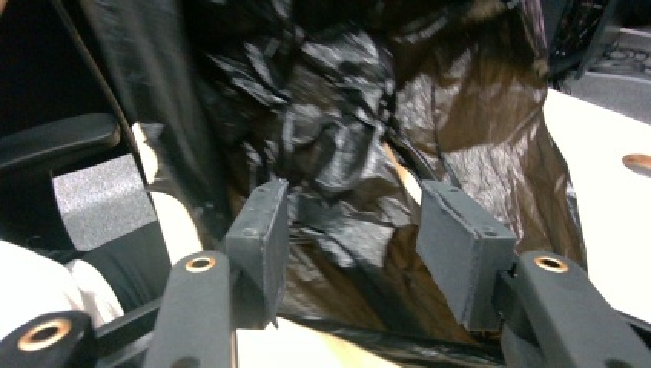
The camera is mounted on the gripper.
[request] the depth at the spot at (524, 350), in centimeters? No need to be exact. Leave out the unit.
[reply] 6
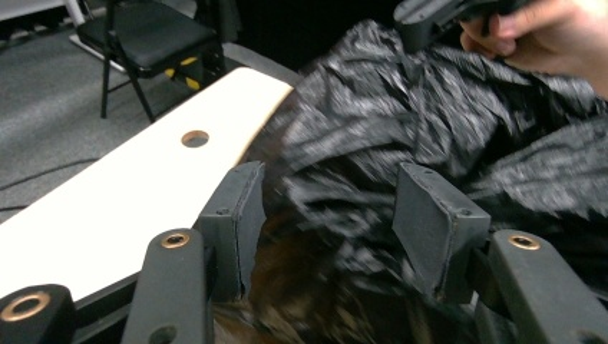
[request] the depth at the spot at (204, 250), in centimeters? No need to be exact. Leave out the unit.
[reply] 7
